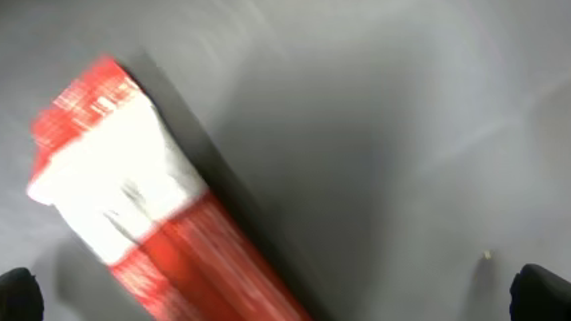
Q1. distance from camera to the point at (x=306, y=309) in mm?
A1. 112 millimeters.

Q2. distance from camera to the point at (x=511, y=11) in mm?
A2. 97 millimeters.

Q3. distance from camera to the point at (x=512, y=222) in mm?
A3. 110 millimeters.

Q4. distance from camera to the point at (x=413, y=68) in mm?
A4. 99 millimeters.

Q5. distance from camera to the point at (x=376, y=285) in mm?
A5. 112 millimeters.

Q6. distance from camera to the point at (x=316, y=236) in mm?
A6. 108 millimeters.

